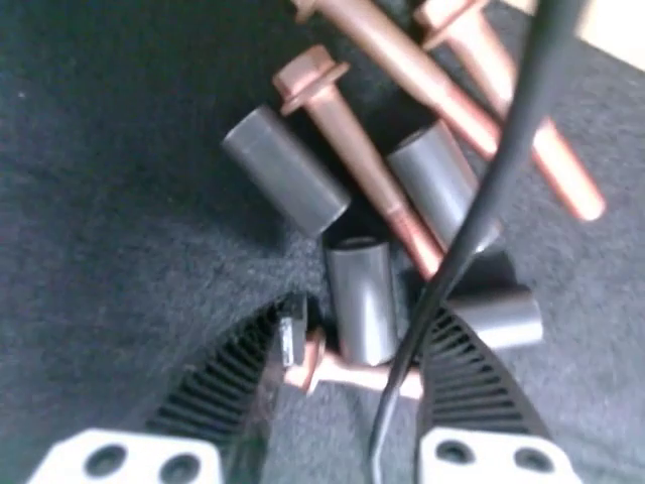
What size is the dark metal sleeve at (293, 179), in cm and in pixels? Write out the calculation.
Actual size ≈ 3.4 cm
Edges: (241, 122), (332, 221)
Apparent size = √((332 - 241)² + (221 - 122)²) = 134 px
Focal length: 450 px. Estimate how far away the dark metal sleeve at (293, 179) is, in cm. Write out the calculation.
Distance from the camera = focal length × actual size / apparent size = 450 × 3.4 / 134 = 11.4 cm
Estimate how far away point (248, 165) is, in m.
0.117
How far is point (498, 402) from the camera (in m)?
0.088
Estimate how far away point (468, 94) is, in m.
0.125
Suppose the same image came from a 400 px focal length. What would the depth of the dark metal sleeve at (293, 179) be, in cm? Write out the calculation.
Distance from the camera = focal length × actual size / apparent size = 400 × 3.4 / 134 = 10.1 cm
